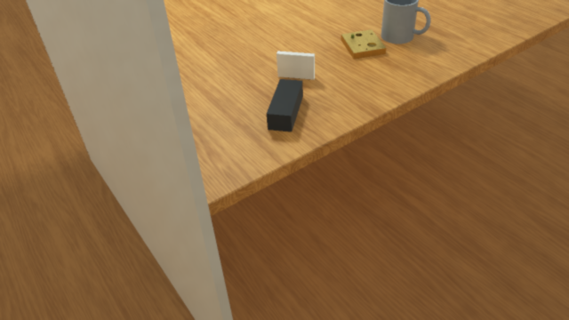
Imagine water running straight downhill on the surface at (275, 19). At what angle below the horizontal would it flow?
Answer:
0 deg.
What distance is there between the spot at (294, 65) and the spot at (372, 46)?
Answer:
20.6 cm.
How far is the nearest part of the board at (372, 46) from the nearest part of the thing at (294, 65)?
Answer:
11.2 cm.
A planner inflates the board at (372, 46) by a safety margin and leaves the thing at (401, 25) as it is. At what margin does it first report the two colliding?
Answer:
1.8 cm.
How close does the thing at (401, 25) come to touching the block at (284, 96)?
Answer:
29.2 cm.
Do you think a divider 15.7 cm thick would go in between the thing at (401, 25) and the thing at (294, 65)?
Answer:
Yes.
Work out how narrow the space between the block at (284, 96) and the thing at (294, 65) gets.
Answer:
6.4 cm.
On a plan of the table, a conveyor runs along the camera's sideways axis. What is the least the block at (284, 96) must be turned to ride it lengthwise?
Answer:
78 deg.
